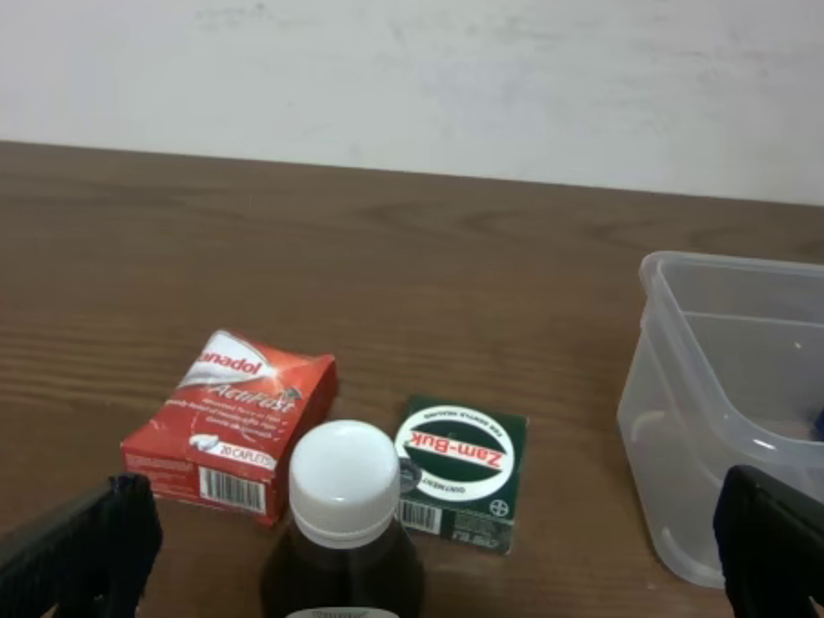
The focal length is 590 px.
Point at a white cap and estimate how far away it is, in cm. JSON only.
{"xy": [342, 466], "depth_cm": 15.9}
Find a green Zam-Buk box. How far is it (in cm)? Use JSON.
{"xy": [457, 442], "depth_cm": 28.0}
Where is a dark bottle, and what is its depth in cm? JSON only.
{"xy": [342, 569], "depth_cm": 16.4}
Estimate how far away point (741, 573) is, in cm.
8.8
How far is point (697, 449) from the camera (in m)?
0.224
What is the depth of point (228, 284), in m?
0.420
